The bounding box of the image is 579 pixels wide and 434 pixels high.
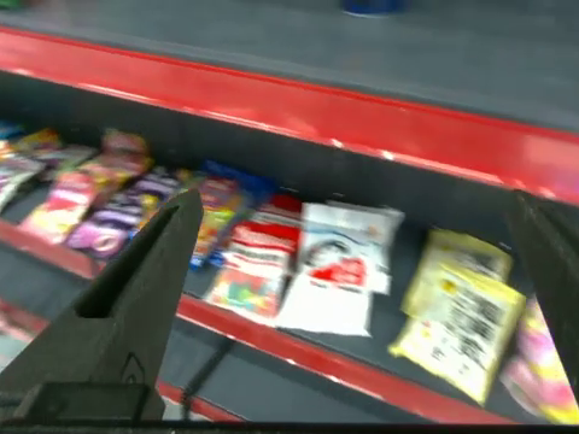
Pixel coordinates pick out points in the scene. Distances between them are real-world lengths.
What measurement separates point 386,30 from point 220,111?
0.567 ft

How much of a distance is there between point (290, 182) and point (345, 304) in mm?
306

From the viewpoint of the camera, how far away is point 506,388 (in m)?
0.511

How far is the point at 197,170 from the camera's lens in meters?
0.918

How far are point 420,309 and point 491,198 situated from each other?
219 millimetres

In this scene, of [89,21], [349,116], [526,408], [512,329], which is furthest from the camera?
[512,329]

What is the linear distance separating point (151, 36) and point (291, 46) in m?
0.123

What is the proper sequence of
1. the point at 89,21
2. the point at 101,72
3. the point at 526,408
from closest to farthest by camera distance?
the point at 101,72 → the point at 89,21 → the point at 526,408

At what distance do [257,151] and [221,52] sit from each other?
0.466 m

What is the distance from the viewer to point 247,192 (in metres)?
0.788

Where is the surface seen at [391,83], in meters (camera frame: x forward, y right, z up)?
(0.276, 0.073, 0.094)

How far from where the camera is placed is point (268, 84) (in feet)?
0.972

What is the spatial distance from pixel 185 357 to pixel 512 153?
0.970m

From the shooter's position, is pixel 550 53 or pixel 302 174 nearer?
pixel 550 53

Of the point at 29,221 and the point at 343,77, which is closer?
the point at 343,77

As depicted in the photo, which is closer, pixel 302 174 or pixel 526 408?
pixel 526 408

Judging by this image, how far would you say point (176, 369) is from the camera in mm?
1012

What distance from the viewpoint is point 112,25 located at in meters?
0.388

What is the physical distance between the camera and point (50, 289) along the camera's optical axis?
1232 mm

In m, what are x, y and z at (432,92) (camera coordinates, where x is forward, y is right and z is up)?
(0.266, 0.099, 0.085)

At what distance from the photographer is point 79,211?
81.3cm

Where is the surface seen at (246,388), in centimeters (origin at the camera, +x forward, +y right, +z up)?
(96.4, -9.8, -41.1)

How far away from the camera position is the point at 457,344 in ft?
1.773
